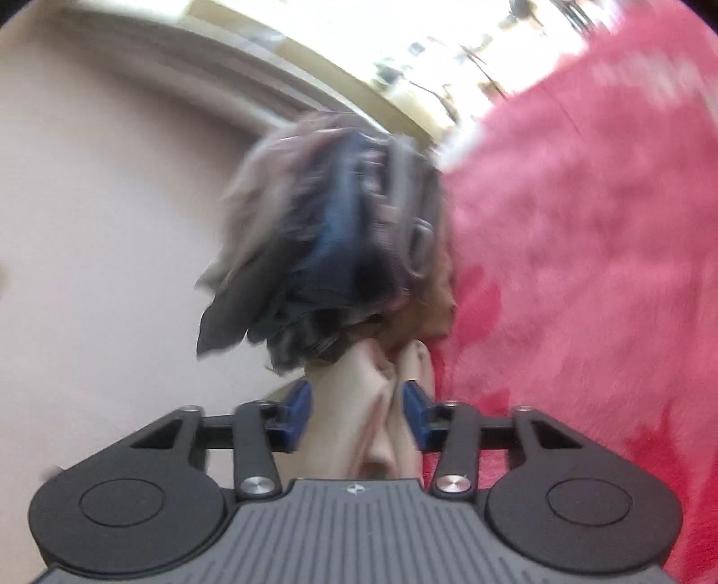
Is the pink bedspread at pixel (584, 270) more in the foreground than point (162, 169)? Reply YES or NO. YES
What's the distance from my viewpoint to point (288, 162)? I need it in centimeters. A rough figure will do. 23 centimeters
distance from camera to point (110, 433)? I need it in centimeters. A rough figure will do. 72 centimeters
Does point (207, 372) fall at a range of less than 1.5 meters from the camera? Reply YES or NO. YES
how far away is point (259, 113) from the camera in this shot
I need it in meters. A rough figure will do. 1.01 meters
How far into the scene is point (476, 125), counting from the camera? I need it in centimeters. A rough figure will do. 34 centimeters
